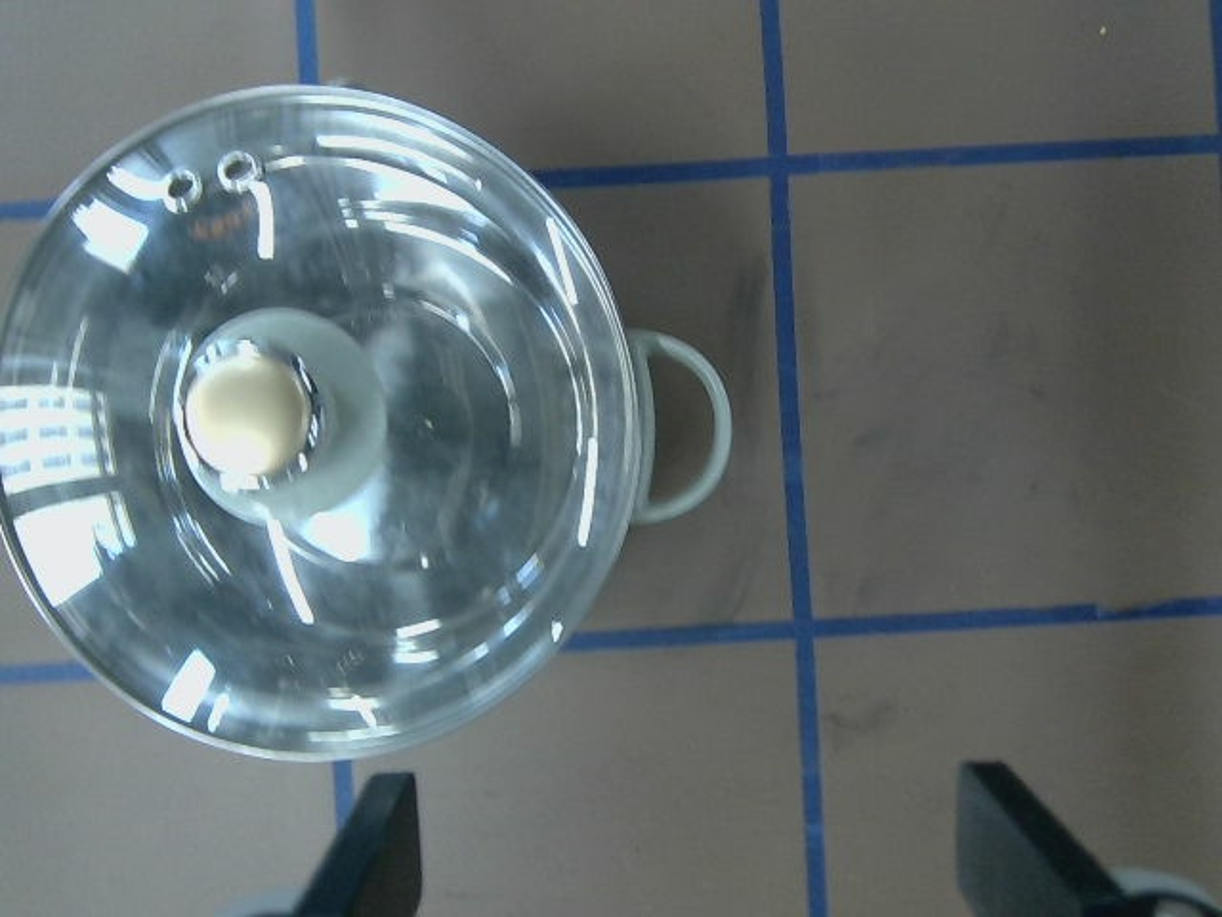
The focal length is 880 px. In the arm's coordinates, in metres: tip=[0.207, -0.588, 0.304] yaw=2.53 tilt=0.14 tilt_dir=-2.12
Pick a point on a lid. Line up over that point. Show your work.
Lid: pixel (319, 457)
Spot straight below the gripper: (647, 599)
Offset right in the picture ≈ -0.105 m
Offset up in the picture ≈ 0.066 m
Picture right, in the arm's axes = (cos(yaw), sin(yaw)) = (cos(2.53), sin(2.53)) = (-0.819, 0.574)
Picture up, in the arm's axes = (-sin(yaw), cos(yaw)) = (-0.574, -0.819)
Move = offset right × picture right + offset up × picture up = -0.105 × (-0.819, 0.574) + 0.066 × (-0.574, -0.819) = (0.048, -0.114) m
Target = tip + move = (0.207, -0.588) + (0.048, -0.114) = (0.255, -0.702) m
Distance to move = √(0.048² + (-0.114)²) = 0.124 m
Already lined up (within 0.02 m)? 0.124 ≥ 0.02, so no
